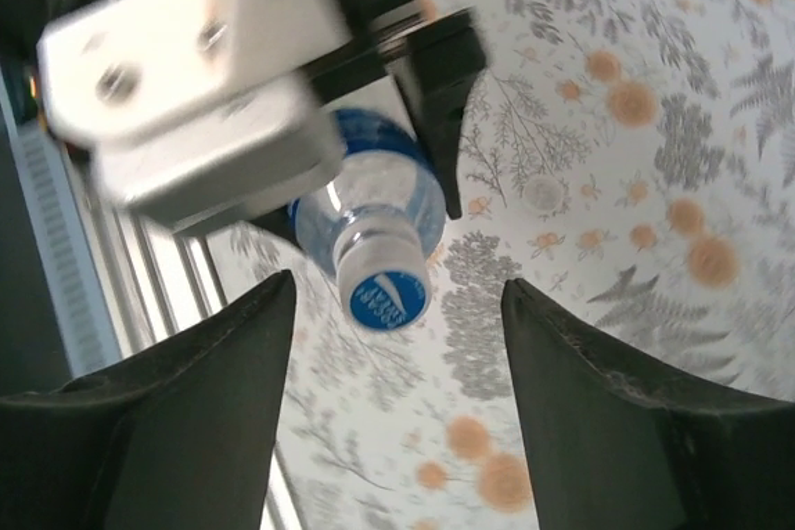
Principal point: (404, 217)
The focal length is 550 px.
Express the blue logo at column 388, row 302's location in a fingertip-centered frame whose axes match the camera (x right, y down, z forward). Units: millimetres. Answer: (-3, 8, 25)
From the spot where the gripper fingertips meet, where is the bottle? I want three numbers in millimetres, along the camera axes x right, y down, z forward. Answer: (-10, -16, 35)
